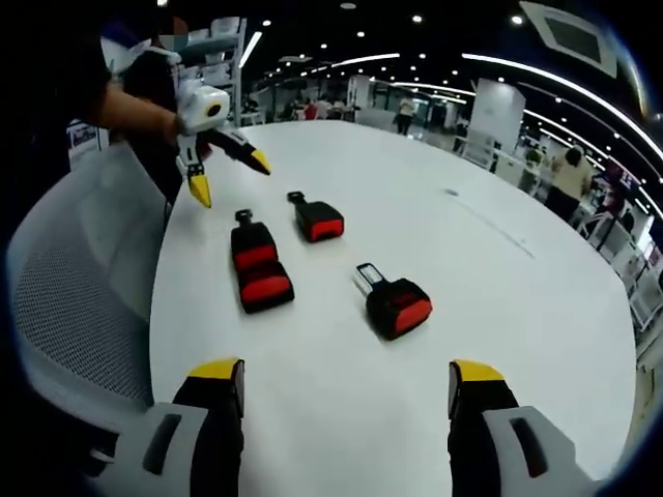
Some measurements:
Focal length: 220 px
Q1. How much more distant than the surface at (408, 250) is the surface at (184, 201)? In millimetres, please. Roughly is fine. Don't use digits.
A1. ninety-one millimetres

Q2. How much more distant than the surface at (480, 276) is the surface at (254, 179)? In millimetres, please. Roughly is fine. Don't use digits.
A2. two hundred five millimetres

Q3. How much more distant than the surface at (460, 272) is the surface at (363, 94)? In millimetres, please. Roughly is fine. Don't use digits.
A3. four thousand five hundred thirty-eight millimetres

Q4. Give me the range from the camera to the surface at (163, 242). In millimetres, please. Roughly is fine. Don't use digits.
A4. two hundred seventy-three millimetres

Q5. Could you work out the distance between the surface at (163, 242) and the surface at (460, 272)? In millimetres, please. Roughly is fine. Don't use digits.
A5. four hundred forty-seven millimetres

